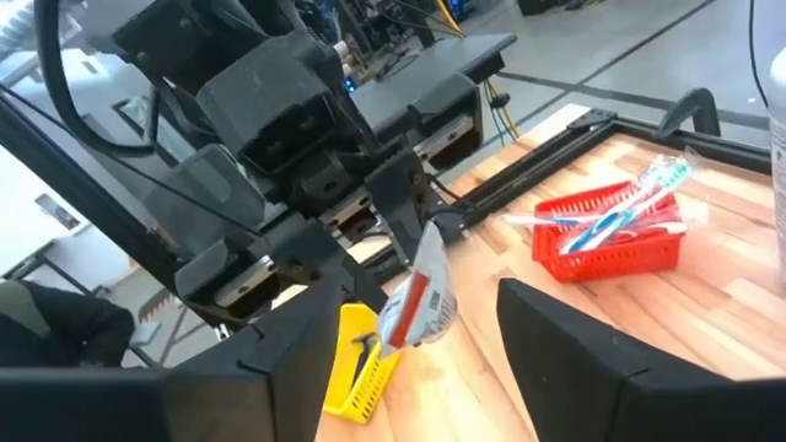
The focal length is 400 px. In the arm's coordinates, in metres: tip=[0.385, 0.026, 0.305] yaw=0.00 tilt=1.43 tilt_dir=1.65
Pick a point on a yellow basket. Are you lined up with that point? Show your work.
Yellow basket: at (350, 399)
Going straight down, the gripper lands at: (427, 291)
Gap right in the picture ≈ -0.222 m
Gap up in the picture ≈ 0.212 m (as if seen from straight overhead; perspective puts the point's pixel below the landing spot)
Picture right, in the arm's axes = (cos(yaw), sin(yaw)) = (cos(0.00), sin(0.00)) = (1.000, 0.000)
Picture up, in the arm's axes = (-sin(yaw), cos(yaw)) = (0.000, 1.000)
Move = gap right × picture right + gap up × picture up = -0.222 × (1.000, 0.000) + 0.212 × (0.000, 1.000) = (-0.222, 0.212) m
New position = tip + move = (0.385, 0.026) + (-0.222, 0.212) = (0.163, 0.238) m
Length of the move = √((-0.222)² + 0.212²) = 0.307 m
Lined up (within 0.02 m)? 0.307 ≥ 0.02, so no
